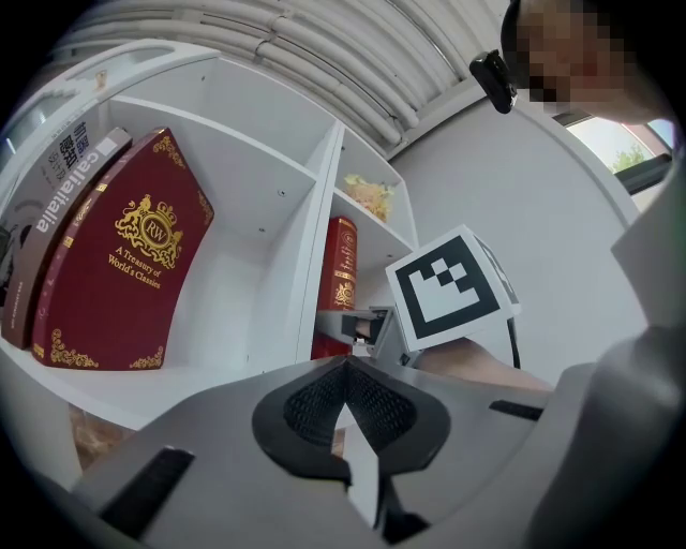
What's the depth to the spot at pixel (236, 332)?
29 cm
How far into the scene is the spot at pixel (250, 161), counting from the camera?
19 cm
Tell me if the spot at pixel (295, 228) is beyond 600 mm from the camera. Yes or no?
no
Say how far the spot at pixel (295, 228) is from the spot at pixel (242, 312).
22 cm
